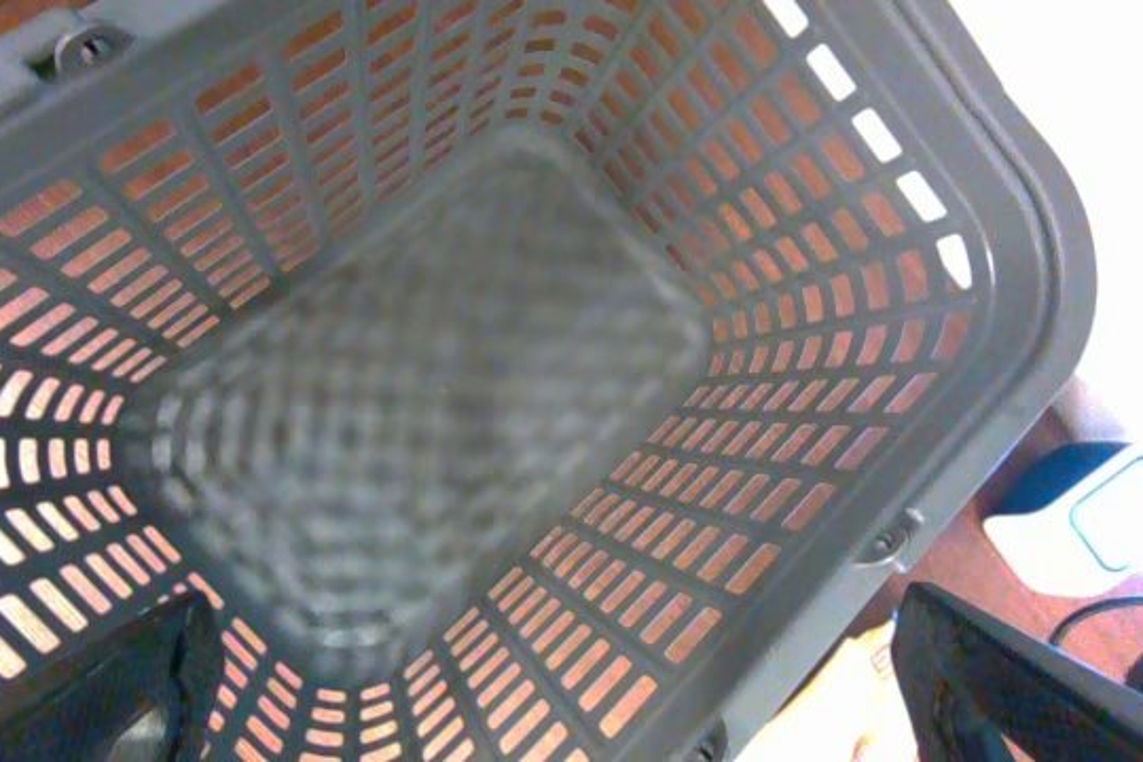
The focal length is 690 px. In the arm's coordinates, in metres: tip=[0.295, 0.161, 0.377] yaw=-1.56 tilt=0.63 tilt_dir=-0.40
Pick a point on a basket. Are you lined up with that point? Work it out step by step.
Basket: pixel (498, 331)
Spot straight below the gripper: (401, 495)
Offset right in the image ≈ 0.061 m
Offset up in the image ≈ 0.110 m
Image right, in the arm's axes = (cos(yaw), sin(yaw)) = (cos(-1.56), sin(-1.56)) = (0.011, -1.000)
Image up, in the arm's axes = (-sin(yaw), cos(yaw)) = (1.000, 0.011)
Move = offset right * image right + offset up * image up = 0.061 * (0.011, -1.000) + 0.110 * (1.000, 0.011) = (0.111, -0.060) m
New position = tip + move = (0.295, 0.161) + (0.111, -0.060) = (0.406, 0.101) m
Distance to move = sqrt(0.111^2 + (-0.060)^2) = 0.126 m
Lined up (within 0.02 m)? 0.126 >= 0.02, so no
